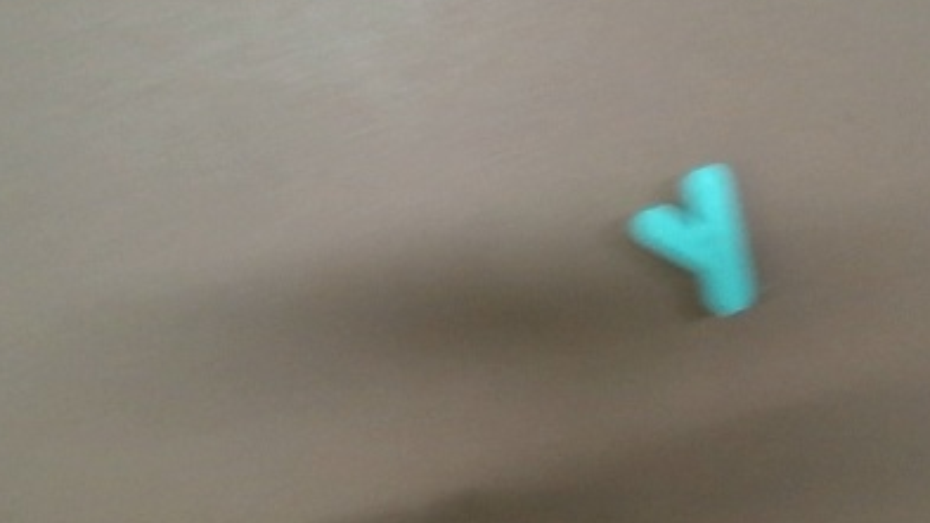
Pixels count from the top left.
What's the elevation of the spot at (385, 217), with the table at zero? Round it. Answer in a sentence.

Its height is 0 inches.

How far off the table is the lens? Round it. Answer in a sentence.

The camera is at 8 inches.

